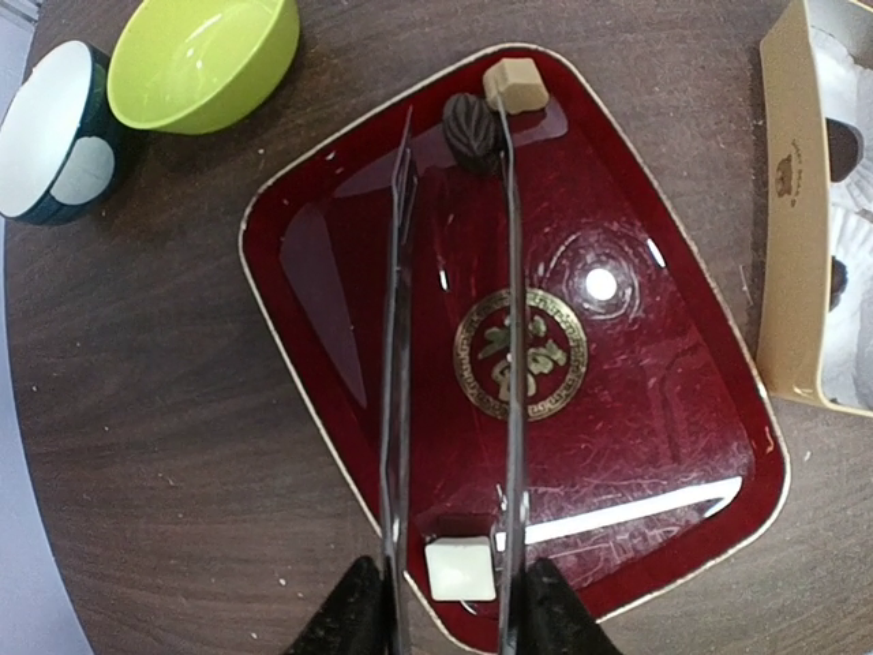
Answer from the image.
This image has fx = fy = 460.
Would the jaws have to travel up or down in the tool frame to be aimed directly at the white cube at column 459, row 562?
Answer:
down
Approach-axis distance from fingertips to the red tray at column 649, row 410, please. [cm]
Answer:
8.9
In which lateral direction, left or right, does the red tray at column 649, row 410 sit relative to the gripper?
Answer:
right
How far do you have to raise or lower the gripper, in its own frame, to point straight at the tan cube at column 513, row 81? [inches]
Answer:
up by 4.5
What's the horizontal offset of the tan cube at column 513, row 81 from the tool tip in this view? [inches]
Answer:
right by 0.9
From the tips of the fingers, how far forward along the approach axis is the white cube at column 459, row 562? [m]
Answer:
0.059
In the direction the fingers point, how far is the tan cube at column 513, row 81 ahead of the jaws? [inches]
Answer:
5.1
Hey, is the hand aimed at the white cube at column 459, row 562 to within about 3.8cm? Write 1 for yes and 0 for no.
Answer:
0
